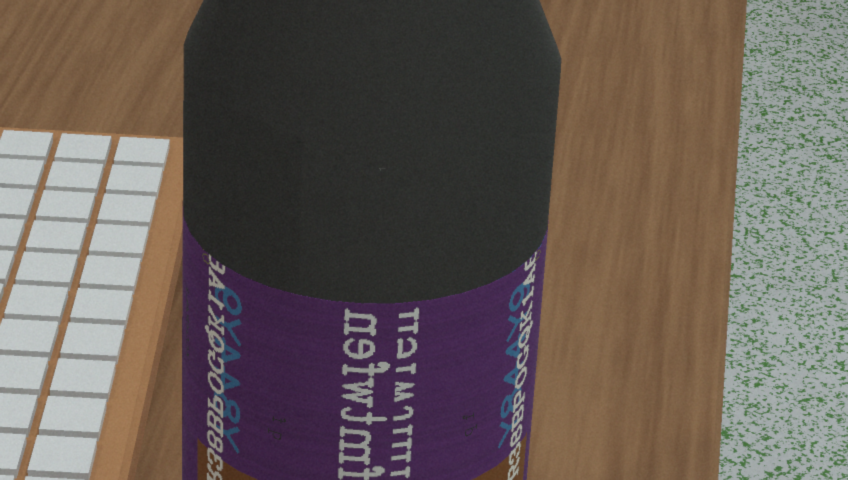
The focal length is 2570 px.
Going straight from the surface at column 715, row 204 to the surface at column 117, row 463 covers twenty-five centimetres.
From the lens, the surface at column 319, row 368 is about fifty-one centimetres away.
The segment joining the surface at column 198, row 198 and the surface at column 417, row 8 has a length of six centimetres.
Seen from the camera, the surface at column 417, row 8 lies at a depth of forty-eight centimetres.
